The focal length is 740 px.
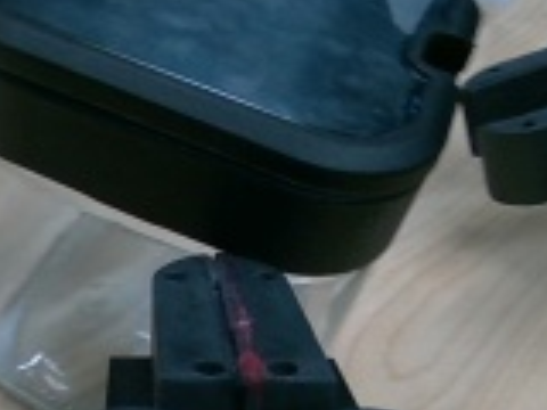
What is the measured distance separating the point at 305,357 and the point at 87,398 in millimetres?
75

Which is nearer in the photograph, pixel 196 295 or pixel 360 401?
pixel 196 295

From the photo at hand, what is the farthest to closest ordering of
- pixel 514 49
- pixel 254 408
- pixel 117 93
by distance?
pixel 514 49, pixel 117 93, pixel 254 408

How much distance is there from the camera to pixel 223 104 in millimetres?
105

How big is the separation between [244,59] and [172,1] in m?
0.02

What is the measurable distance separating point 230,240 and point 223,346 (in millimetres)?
17

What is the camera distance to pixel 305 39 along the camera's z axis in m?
0.12

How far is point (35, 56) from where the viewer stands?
10.2 centimetres

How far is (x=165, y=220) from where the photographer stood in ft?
0.31

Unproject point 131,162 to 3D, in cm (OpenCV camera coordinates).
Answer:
(-2.1, -0.6, 10.8)

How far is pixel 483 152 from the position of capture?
0.679 feet

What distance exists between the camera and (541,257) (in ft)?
0.78

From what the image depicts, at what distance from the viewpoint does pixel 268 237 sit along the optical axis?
0.309 ft

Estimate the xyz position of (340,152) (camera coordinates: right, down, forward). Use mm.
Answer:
(9, -7, 106)

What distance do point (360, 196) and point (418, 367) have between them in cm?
9.5

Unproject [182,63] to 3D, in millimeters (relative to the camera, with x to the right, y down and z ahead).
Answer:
(-13, -20, 109)

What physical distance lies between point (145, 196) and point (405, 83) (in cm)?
4.8

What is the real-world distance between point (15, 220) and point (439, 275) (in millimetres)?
131

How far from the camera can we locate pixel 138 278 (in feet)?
0.36

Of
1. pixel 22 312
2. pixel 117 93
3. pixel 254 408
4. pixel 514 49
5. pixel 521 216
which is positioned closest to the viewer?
pixel 254 408

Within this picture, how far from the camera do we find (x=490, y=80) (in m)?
0.22

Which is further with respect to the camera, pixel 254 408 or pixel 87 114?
pixel 87 114
